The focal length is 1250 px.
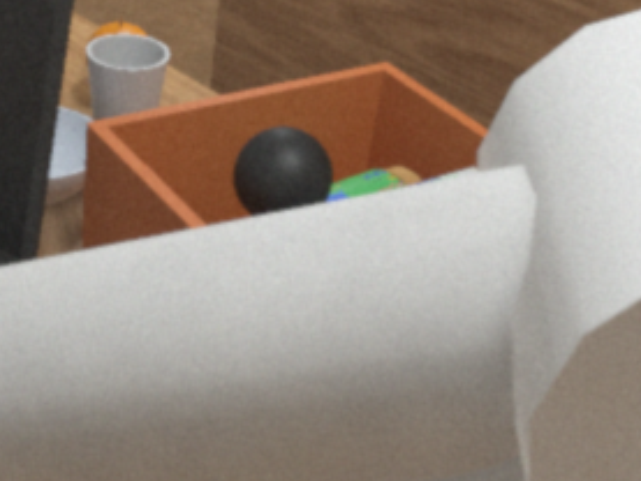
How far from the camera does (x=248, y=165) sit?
2.652 feet

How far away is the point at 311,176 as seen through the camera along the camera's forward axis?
0.806 m

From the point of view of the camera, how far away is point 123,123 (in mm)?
848

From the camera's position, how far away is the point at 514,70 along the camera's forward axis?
49.86 inches

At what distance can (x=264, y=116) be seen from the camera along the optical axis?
923 mm
